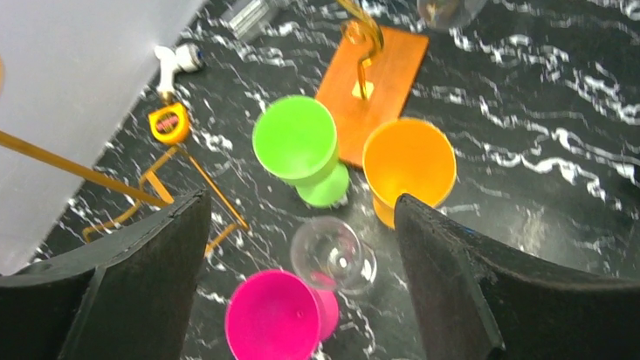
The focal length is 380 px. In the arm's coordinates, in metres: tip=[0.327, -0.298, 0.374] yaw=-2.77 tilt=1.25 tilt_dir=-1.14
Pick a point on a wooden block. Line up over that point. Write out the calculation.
Wooden block: pixel (361, 114)
Going straight down, the gripper lands at: (358, 268)
Gap right in the image: about 0.015 m
Gap up in the image: about 0.200 m
Image right, in the arm's axes = (cos(yaw), sin(yaw)) = (cos(-2.77), sin(-2.77)) = (-0.932, -0.363)
Image up, in the arm's axes = (-sin(yaw), cos(yaw)) = (0.363, -0.932)
Move = gap right * image right + gap up * image up = 0.015 * (-0.932, -0.363) + 0.200 * (0.363, -0.932) = (0.059, -0.192) m
Target = tip + move = (0.327, -0.298) + (0.059, -0.192) = (0.386, -0.490) m
Length of the move = sqrt(0.059^2 + (-0.192)^2) = 0.201 m
Lined up already (within 0.02 m)? 0.201 >= 0.02, so no
